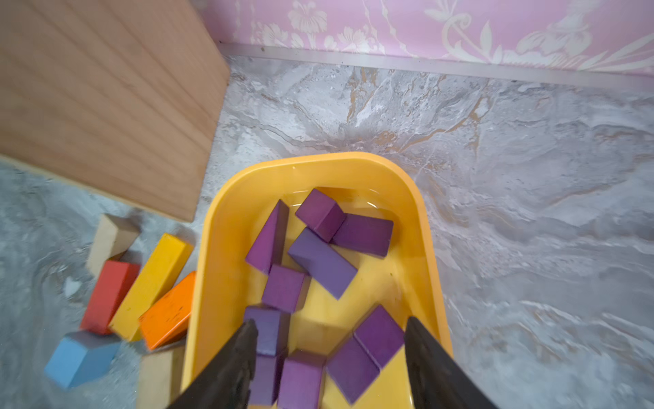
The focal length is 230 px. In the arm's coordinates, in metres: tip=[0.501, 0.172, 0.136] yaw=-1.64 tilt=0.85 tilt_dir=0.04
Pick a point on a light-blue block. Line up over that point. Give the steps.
Light-blue block: at (85, 352)
Where the gripper would land: (343, 314)
Error right in the image ≈ -0.216 m
Error up in the image ≈ -0.030 m
Image right, in the arm's axes = (cos(yaw), sin(yaw)) = (cos(-1.64), sin(-1.64)) = (-0.069, -0.998)
Image up, in the arm's axes = (-sin(yaw), cos(yaw)) = (0.998, -0.069)
Move = error right · image right + error up · image up = -0.216 · (-0.069, -0.998) + (-0.030) · (0.998, -0.069) = (-0.015, 0.218) m
New position = tip + move = (0.501, 0.172) + (-0.015, 0.218) = (0.486, 0.390) m
Distance to move = √((-0.015)² + 0.218²) = 0.219 m
Lined up to begin with (within 0.02 m)? 0.219 ≥ 0.02, so no
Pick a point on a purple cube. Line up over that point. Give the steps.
Purple cube: at (312, 253)
Where the gripper would land: (343, 314)
Error right in the image ≈ -0.026 m
Error up in the image ≈ 0.047 m
Image right, in the arm's axes = (cos(yaw), sin(yaw)) = (cos(-1.64), sin(-1.64)) = (-0.069, -0.998)
Image up, in the arm's axes = (-sin(yaw), cos(yaw)) = (0.998, -0.069)
Move = error right · image right + error up · image up = -0.026 · (-0.069, -0.998) + 0.047 · (0.998, -0.069) = (0.049, 0.023) m
New position = tip + move = (0.501, 0.172) + (0.049, 0.023) = (0.550, 0.195) m
Distance to move = √(0.049² + 0.023²) = 0.054 m
Lined up to begin with (within 0.02 m)? 0.054 ≥ 0.02, so no
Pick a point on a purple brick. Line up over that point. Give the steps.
Purple brick: at (266, 250)
Where the gripper would land: (343, 314)
Error right in the image ≈ -0.063 m
Error up in the image ≈ 0.048 m
Image right, in the arm's axes = (cos(yaw), sin(yaw)) = (cos(-1.64), sin(-1.64)) = (-0.069, -0.998)
Image up, in the arm's axes = (-sin(yaw), cos(yaw)) = (0.998, -0.069)
Move = error right · image right + error up · image up = -0.063 · (-0.069, -0.998) + 0.048 · (0.998, -0.069) = (0.052, 0.060) m
New position = tip + move = (0.501, 0.172) + (0.052, 0.060) = (0.553, 0.232) m
Distance to move = √(0.052² + 0.060²) = 0.079 m
Lined up to begin with (within 0.02 m)? 0.079 ≥ 0.02, so no
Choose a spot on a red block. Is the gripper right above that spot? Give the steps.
Red block: at (119, 273)
Where the gripper would land: (343, 314)
Error right in the image ≈ -0.222 m
Error up in the image ≈ 0.031 m
Image right, in the arm's axes = (cos(yaw), sin(yaw)) = (cos(-1.64), sin(-1.64)) = (-0.069, -0.998)
Image up, in the arm's axes = (-sin(yaw), cos(yaw)) = (0.998, -0.069)
Move = error right · image right + error up · image up = -0.222 · (-0.069, -0.998) + 0.031 · (0.998, -0.069) = (0.046, 0.219) m
New position = tip + move = (0.501, 0.172) + (0.046, 0.219) = (0.547, 0.391) m
Distance to move = √(0.046² + 0.219²) = 0.224 m
Lined up (within 0.02 m)? 0.224 ≥ 0.02, so no
